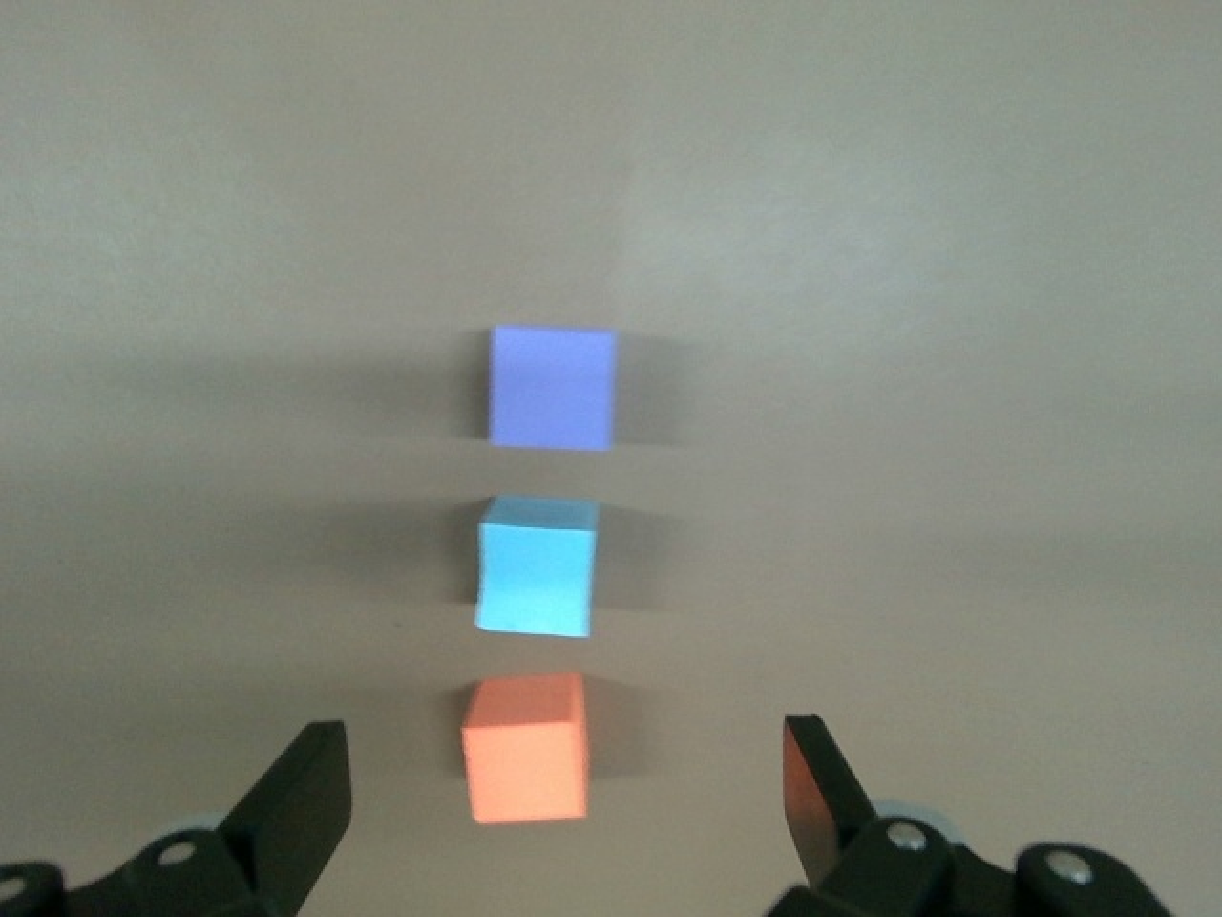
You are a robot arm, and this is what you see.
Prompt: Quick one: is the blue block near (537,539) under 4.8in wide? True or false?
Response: True.

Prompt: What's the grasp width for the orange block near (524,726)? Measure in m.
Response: 0.068m.

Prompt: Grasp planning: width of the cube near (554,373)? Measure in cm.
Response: 5.9cm.

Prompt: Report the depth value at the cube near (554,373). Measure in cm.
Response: 35.9cm.

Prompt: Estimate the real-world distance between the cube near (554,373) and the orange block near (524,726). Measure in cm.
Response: 19.7cm.

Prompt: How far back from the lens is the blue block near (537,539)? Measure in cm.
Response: 38.0cm.

